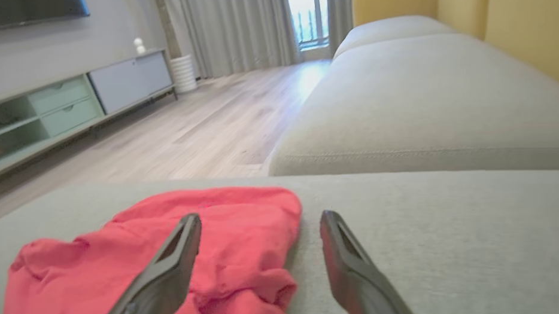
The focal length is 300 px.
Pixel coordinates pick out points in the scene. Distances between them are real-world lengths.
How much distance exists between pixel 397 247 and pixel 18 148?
2.29 metres

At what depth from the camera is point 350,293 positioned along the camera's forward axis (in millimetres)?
74

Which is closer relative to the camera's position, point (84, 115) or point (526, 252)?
point (526, 252)

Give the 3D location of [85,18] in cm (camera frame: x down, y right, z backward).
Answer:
(-115.7, -161.6, -247.2)

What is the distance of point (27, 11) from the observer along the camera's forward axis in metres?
1.96

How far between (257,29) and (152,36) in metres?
1.18

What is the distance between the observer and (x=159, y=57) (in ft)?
9.26

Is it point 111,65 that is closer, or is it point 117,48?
point 111,65

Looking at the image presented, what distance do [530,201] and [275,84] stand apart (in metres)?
2.65

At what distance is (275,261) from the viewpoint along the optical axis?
18.4cm

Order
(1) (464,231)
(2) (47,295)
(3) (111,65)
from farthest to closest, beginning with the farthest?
(3) (111,65), (1) (464,231), (2) (47,295)

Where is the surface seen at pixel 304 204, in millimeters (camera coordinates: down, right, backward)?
(50, 26, -309)

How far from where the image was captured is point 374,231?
9.74 inches

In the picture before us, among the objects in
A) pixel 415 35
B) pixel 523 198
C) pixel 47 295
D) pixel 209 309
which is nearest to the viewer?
pixel 209 309

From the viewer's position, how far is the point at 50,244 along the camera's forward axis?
0.23 m

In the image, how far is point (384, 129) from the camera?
0.53 meters

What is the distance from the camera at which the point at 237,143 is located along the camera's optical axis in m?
1.61

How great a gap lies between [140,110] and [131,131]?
78.2 centimetres

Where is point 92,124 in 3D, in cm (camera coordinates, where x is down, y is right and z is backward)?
(-24.5, -136.2, -208.7)

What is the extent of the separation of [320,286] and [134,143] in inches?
80.79

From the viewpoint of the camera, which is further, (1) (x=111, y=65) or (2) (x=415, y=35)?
(1) (x=111, y=65)

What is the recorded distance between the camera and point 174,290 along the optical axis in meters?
0.07

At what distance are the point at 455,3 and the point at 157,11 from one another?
9.201 ft
